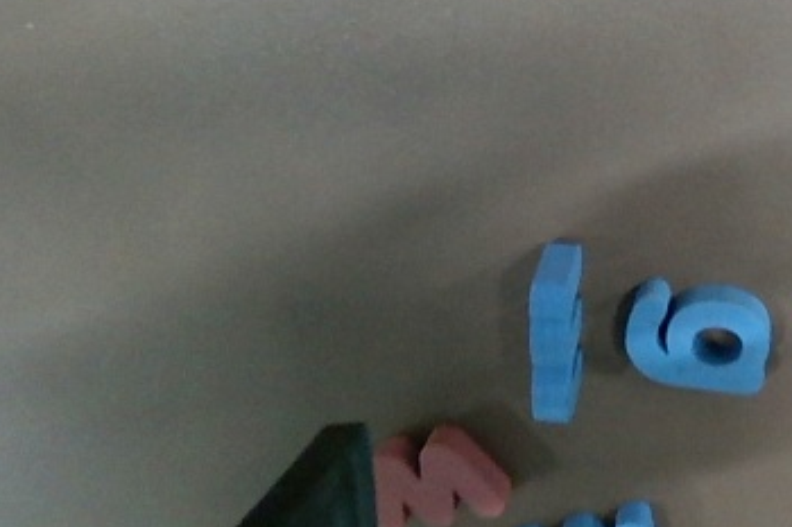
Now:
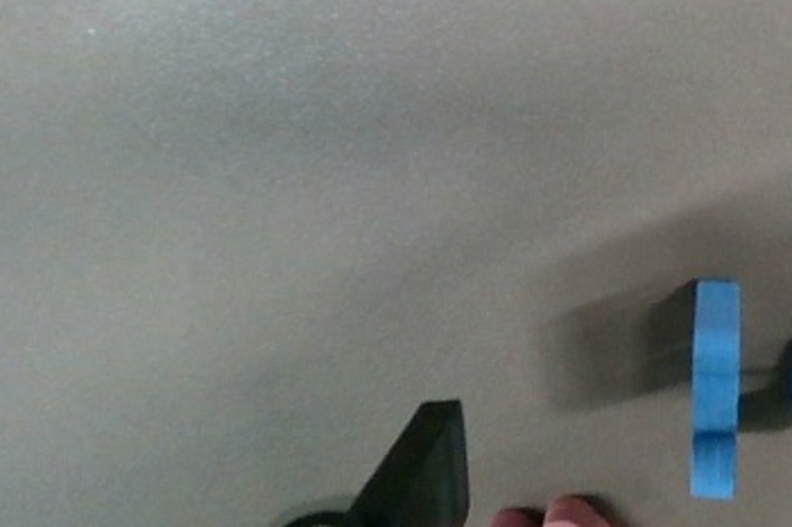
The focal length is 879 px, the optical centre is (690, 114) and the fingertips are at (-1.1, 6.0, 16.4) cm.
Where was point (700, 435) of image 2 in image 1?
[538, 369]
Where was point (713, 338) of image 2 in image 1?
[553, 290]
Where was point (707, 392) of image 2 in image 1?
[544, 335]
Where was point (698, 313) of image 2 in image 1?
[539, 270]
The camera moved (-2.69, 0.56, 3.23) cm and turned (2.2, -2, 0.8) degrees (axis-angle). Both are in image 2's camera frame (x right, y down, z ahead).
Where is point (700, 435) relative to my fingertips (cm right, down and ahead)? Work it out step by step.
In image 1: (538, 369)
Lens distortion: small
Corrected for the turn = (538, 369) rotated by (-2.2, 2, -0.8) degrees = (572, 406)
Disparity in x = 572 - 700 = -128 px
Pixels from centre = 572 - 690 = -118 px
Depth = (focal length × move right - pixels from centre × move ahead) / disparity = (879 × (-2.69) - (-118) × 3.23) / (-128) = (-2364.51 - (-381.14)) / (-128) = -1983.37 / (-128) = 15.5 cm
Right of the camera = (x - centre x) × depth / focal length = (700 - 690) × 15.5 / 879 = 0.2 cm
Down from the camera = (y - centre y) × depth / focal length = (435 - 114) × 15.5 / 879 = 5.7 cm
Offset = (right, down, depth) - fingertips = (0.2, 5.7, 15.5) - (-1.1, 6.0, 16.4) = (1.3, -0.3, -0.9) cm
Would the fingertips close on that exact spot? yes
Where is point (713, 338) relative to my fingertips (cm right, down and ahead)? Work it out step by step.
In image 1: (553, 290)
Lens distortion: small
Corrected for the turn = (553, 290) rotated by (-2.2, 2, -0.8) degrees = (586, 326)
Disparity in x = 586 - 713 = -127 px
Pixels from centre = 586 - 690 = -104 px
Depth = (focal length × move right - pixels from centre × move ahead) / disparity = (879 × (-2.69) - (-104) × 3.23) / (-127) = (-2364.51 - (-335.92)) / (-127) = -2028.59 / (-127) = 16.0 cm
Right of the camera = (x - centre x) × depth / focal length = (713 - 690) × 16.0 / 879 = 0.4 cm
Down from the camera = (y - centre y) × depth / focal length = (338 - 114) × 16.0 / 879 = 4.1 cm
Offset = (right, down, depth) - fingertips = (0.4, 4.1, 16.0) - (-1.1, 6.0, 16.4) = (1.5, -1.9, -0.4) cm
Would the fingertips close on that exact spot? no
